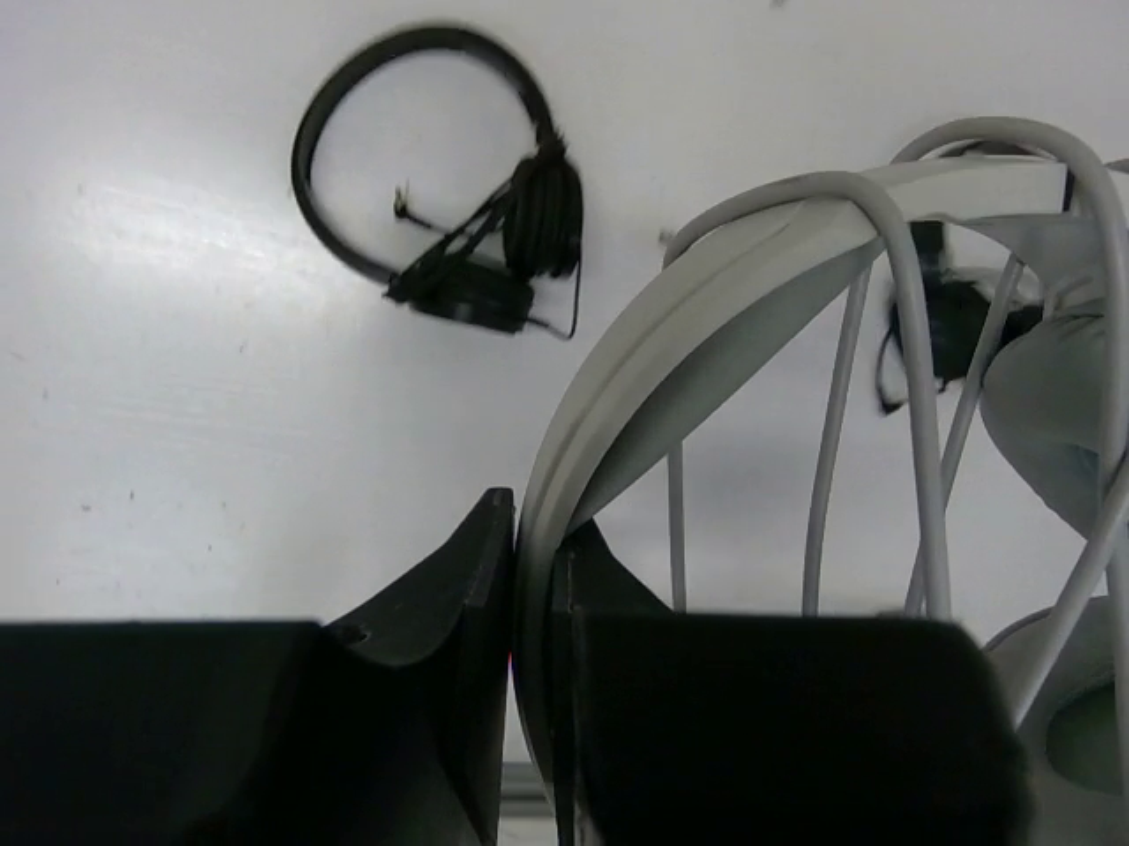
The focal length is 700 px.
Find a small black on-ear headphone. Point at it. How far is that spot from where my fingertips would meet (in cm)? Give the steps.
Where the fingertips would meet: at (536, 507), depth ≈ 14.9 cm
Small black on-ear headphone: at (452, 282), depth ≈ 37.0 cm
Ahead = object depth - fingertip depth = 37.0 - 14.9 = 22.1 cm
Right of the fingertips ≈ -5.4 cm
Down from the fingertips ≈ -9.5 cm
Straight-line distance = √(ahead² + right² + down²) = √(22.1² + (-5.4)² + (-9.5)²) = 24.7 cm
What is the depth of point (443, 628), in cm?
7.5
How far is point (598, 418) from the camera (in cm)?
11.5
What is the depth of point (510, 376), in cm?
44.8
